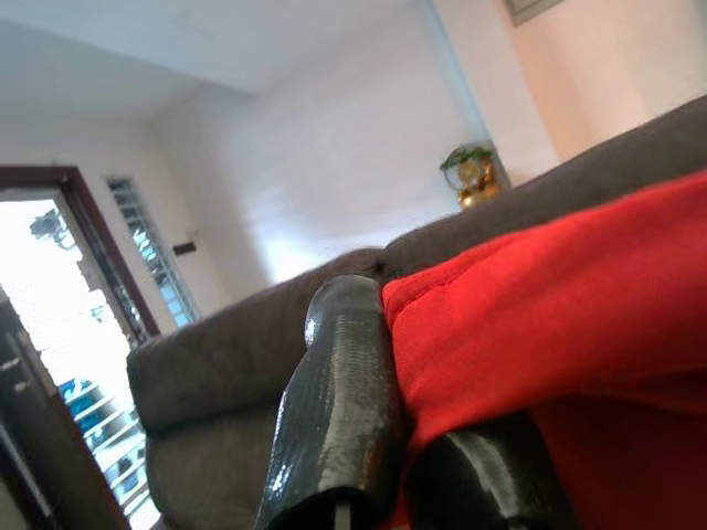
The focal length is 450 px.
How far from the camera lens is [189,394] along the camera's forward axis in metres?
0.925

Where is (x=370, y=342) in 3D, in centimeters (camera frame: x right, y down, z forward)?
(0.2, 1.1, 6.2)

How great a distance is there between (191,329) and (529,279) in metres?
0.979

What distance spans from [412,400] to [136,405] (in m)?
1.108

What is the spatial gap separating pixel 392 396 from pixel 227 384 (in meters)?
0.905

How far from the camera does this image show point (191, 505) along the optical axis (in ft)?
2.962

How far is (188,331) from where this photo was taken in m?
0.955

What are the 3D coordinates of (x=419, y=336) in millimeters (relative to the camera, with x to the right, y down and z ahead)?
(9, 10, 63)

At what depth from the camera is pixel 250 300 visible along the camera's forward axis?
3.017ft

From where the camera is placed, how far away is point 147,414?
985 millimetres

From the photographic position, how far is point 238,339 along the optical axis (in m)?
0.878

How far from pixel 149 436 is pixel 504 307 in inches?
44.88

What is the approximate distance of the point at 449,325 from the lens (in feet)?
0.203

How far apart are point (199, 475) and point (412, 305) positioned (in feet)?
3.267

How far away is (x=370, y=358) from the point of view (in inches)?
2.32

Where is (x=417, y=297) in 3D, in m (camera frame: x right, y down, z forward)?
(0.010, 0.006, 0.072)

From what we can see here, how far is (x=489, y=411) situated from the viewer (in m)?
0.055
